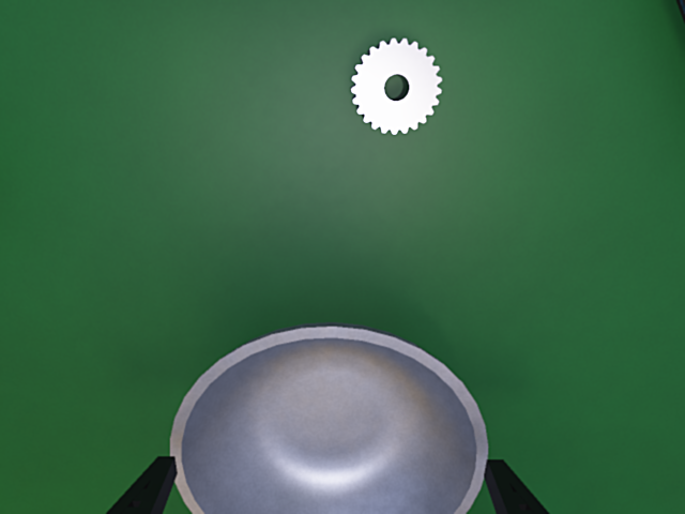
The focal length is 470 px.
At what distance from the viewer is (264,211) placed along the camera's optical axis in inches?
4.94

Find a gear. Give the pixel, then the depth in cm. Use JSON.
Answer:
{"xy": [412, 88], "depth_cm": 10.3}

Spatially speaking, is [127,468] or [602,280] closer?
[602,280]

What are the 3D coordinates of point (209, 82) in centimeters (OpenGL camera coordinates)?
(-3.2, 4.2, -11.4)

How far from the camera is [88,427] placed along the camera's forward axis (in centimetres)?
15.1

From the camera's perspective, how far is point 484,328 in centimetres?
13.9

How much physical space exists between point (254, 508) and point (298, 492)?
1.4 centimetres

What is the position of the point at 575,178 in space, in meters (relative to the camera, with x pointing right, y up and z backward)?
(0.061, 0.020, -0.123)

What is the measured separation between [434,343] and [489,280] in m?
0.025

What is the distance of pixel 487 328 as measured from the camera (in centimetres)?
13.9

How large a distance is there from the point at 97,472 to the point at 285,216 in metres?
0.111

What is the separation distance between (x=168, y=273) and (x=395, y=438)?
85 millimetres

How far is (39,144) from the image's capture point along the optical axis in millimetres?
119

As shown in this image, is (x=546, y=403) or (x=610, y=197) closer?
(x=610, y=197)

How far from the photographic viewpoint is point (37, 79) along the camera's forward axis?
113mm

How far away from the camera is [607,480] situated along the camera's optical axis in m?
0.161

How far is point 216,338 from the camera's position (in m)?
0.140

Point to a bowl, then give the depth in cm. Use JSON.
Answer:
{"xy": [329, 428], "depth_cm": 14.7}

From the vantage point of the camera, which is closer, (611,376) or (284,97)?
(284,97)
